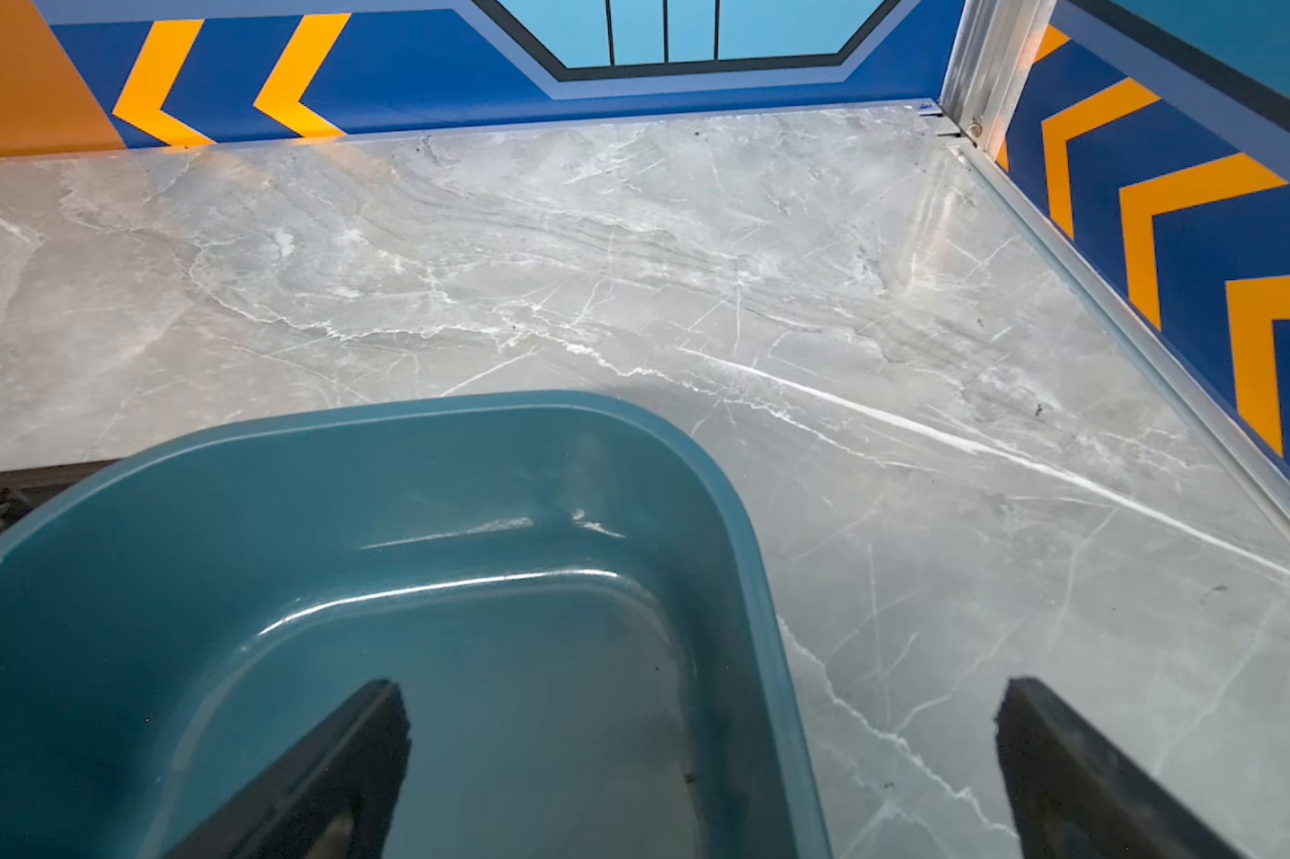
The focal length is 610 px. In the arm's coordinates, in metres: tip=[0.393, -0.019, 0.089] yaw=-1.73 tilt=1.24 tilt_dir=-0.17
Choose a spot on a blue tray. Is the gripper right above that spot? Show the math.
Blue tray: pixel (500, 551)
Where the gripper would land: (689, 815)
Gap right in the picture ≈ -0.056 m
Gap up in the picture ≈ 0.060 m
Picture right, in the arm's axes = (cos(yaw), sin(yaw)) = (cos(-1.73), sin(-1.73)) = (-0.159, -0.987)
Picture up, in the arm's axes = (-sin(yaw), cos(yaw)) = (0.987, -0.159)
Move = gap right × picture right + gap up × picture up = -0.056 × (-0.159, -0.987) + 0.060 × (0.987, -0.159) = (0.068, 0.046) m
New position = tip + move = (0.393, -0.019) + (0.068, 0.046) = (0.461, 0.027) m
Distance to move = √(0.068² + 0.046²) = 0.082 m
Lined up (within 0.02 m)? 0.082 ≥ 0.02, so no
